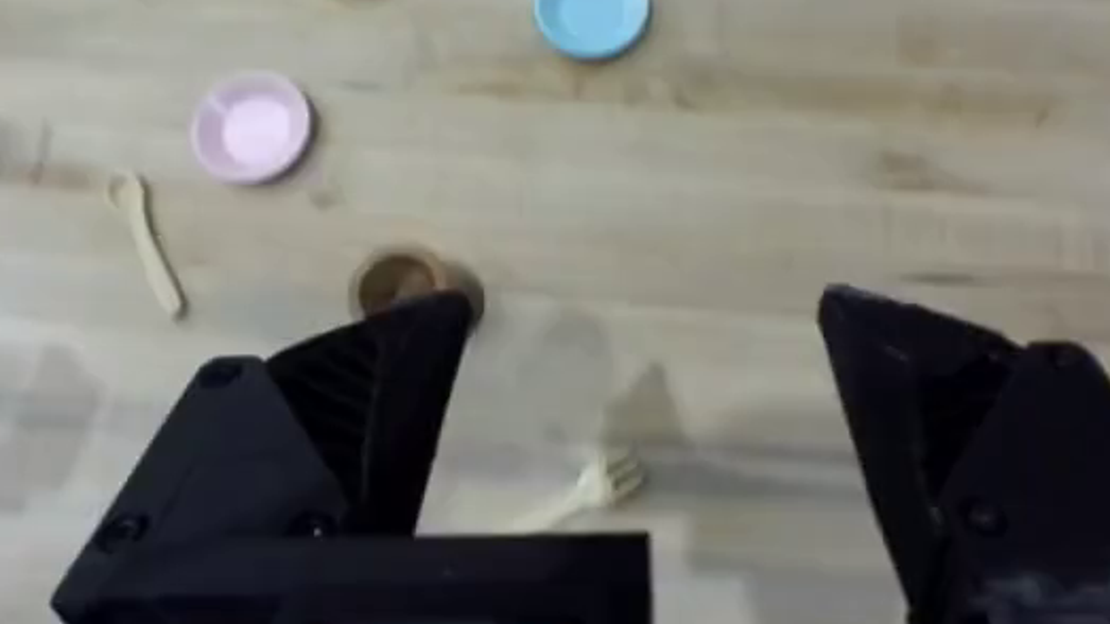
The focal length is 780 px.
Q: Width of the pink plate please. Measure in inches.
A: Close to 3.2 inches.
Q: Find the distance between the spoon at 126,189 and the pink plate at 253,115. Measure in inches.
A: Around 3.9 inches.
